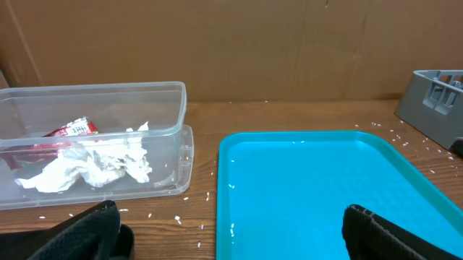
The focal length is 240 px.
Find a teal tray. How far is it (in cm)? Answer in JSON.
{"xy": [296, 174], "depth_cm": 36.9}
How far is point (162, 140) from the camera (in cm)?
28.6
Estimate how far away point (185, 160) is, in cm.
39.5
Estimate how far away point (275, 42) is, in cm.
55.2
